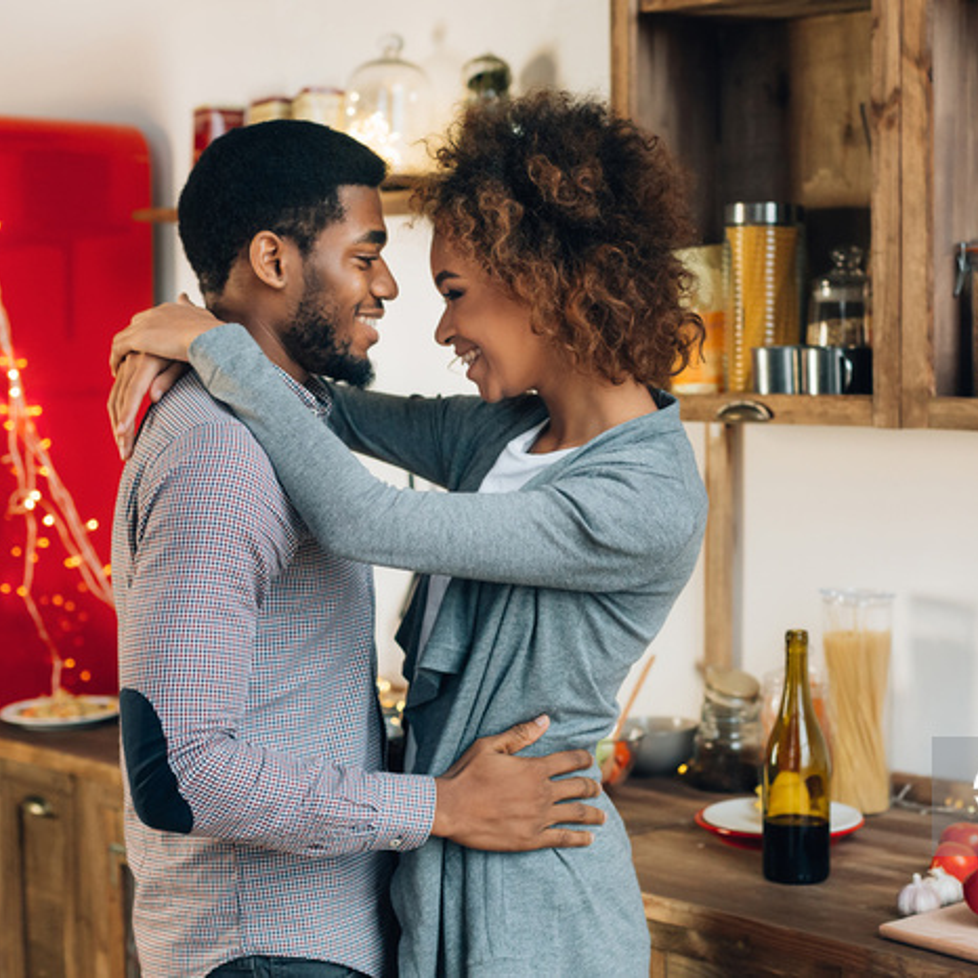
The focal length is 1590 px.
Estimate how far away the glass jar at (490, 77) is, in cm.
277.0
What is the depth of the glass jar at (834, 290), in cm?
224.8
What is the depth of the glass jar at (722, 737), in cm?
247.9
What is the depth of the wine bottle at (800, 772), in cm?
201.8
